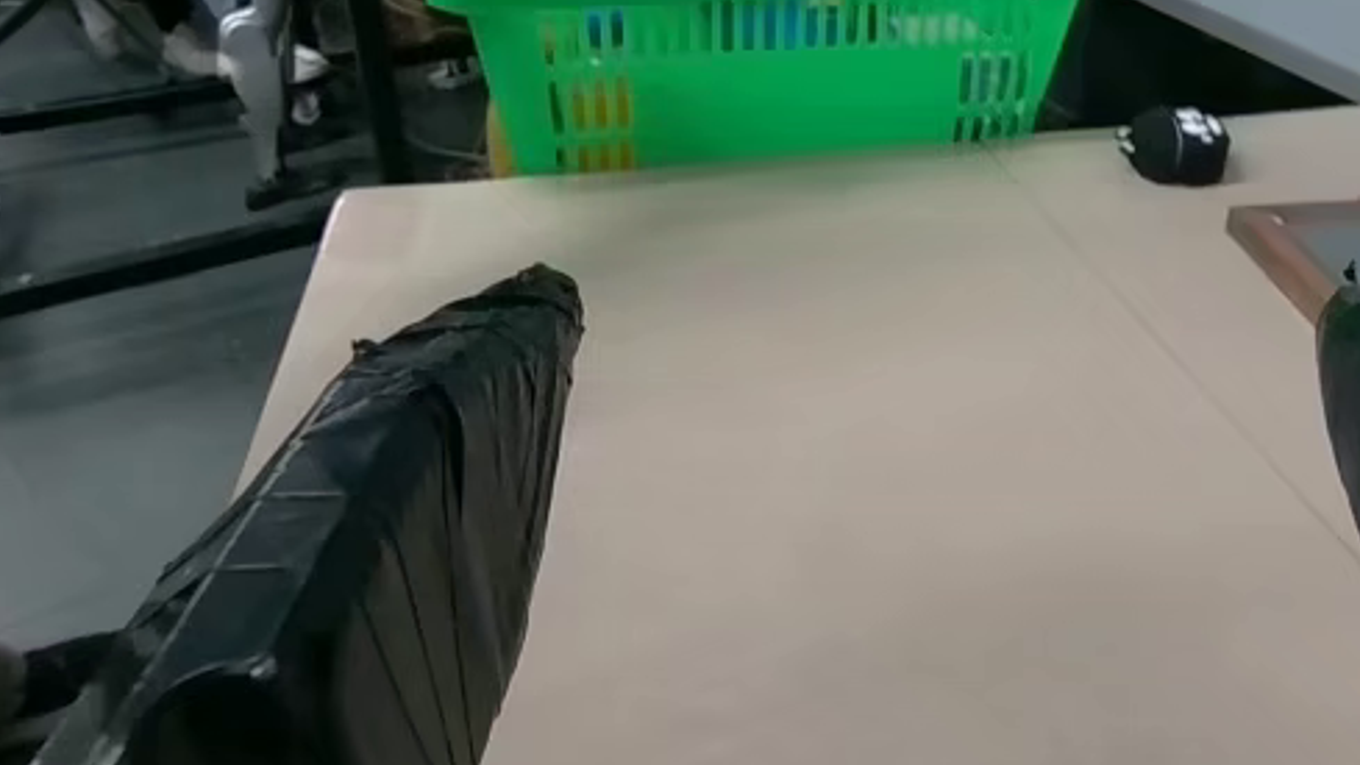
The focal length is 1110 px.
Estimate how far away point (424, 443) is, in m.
0.070
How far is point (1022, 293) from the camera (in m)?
0.522
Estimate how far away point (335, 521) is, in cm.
6.2
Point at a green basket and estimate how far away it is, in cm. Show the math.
Pixel: (657, 34)
Endpoints: (469, 20), (1075, 0)
Size in pixels = sqrt((1075 - 469)^2 + (20 - 0)^2) = 606 px
True size ≈ 34.2 cm
Distance from the camera = focal length * true size / size in pixels = 1110 * 34.2 / 606 = 62.6 cm
